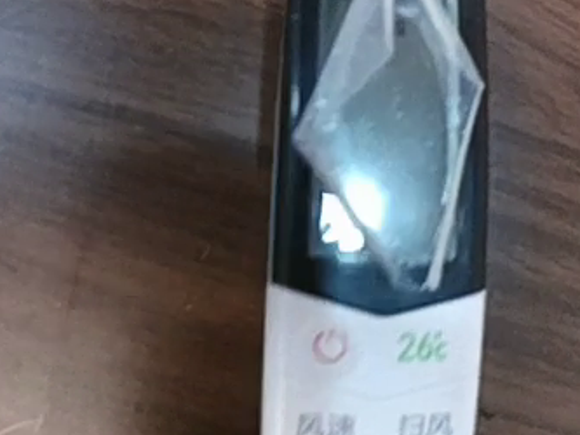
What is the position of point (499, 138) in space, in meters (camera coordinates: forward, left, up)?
(0.101, -0.037, 0.014)

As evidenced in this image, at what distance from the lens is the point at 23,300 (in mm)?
97

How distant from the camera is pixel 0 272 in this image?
0.317 feet

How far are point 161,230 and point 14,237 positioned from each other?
0.088 ft

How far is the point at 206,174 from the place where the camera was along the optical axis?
9.9cm

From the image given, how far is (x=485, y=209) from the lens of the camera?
7.5 centimetres

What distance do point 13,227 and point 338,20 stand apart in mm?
66

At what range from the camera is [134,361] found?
9.7 centimetres

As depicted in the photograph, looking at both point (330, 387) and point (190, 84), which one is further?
point (190, 84)

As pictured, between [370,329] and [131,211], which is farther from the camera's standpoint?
[131,211]

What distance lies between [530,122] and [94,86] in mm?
78

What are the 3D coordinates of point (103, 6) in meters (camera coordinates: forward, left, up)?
(0.099, 0.034, 0.038)

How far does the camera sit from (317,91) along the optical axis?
0.241 ft

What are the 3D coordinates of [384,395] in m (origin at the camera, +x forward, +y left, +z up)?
(0.072, -0.012, -0.022)

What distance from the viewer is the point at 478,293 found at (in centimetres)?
7.3

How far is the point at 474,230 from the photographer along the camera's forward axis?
74mm

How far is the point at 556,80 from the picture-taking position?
10.2cm

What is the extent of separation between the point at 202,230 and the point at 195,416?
3.2 centimetres

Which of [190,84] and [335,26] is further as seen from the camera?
[190,84]

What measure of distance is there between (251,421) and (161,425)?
0.052ft
